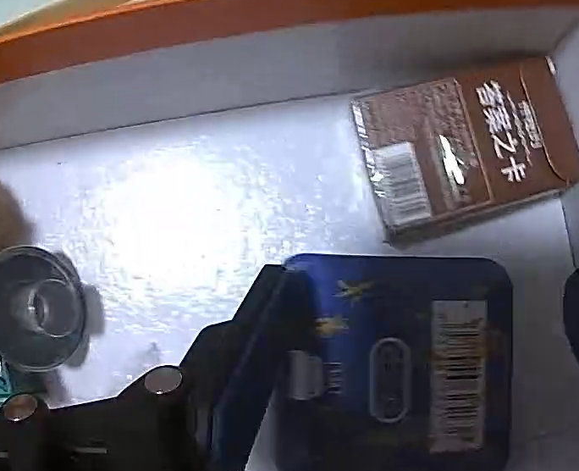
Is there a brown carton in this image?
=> yes
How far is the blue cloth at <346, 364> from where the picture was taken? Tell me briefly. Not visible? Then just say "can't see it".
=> can't see it
